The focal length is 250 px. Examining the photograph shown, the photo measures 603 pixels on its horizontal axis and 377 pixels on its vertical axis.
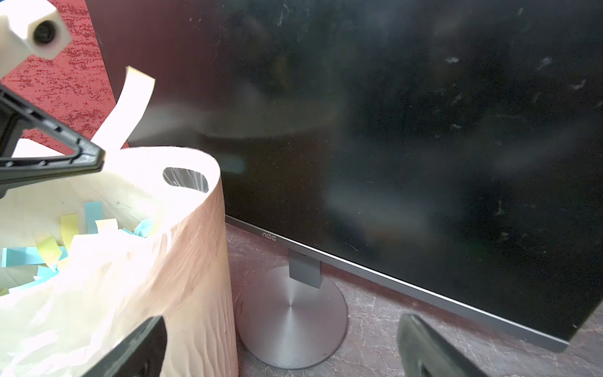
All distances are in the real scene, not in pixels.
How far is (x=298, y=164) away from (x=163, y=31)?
0.228m

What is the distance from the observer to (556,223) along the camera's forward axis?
0.204 meters

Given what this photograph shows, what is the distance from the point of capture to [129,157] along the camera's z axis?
323 millimetres

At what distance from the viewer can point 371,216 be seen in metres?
0.269

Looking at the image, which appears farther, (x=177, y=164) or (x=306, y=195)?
(x=177, y=164)

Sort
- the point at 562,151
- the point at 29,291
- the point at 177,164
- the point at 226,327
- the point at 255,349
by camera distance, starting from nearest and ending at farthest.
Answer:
the point at 29,291, the point at 562,151, the point at 226,327, the point at 177,164, the point at 255,349

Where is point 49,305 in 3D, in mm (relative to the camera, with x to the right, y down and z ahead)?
(-131, 57, 116)

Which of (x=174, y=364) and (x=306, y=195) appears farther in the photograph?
(x=306, y=195)

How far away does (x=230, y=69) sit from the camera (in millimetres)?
272

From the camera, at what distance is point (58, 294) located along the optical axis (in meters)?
0.117

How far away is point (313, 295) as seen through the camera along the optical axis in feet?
1.522

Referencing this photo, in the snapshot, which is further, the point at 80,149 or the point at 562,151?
the point at 562,151

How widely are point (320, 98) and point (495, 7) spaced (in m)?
0.130

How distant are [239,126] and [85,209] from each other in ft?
0.787

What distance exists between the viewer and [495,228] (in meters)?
0.223

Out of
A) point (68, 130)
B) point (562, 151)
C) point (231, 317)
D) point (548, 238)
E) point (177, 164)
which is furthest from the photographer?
point (177, 164)

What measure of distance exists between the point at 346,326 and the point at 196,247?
1.065ft

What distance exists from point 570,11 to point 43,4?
0.347 metres

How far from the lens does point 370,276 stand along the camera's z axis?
11.83 inches

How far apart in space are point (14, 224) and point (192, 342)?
0.250m

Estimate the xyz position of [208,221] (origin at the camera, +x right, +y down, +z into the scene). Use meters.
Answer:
(-0.078, 0.026, 0.200)

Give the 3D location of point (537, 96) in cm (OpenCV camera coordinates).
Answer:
(15.5, -5.7, 18.0)

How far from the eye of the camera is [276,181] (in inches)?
12.08
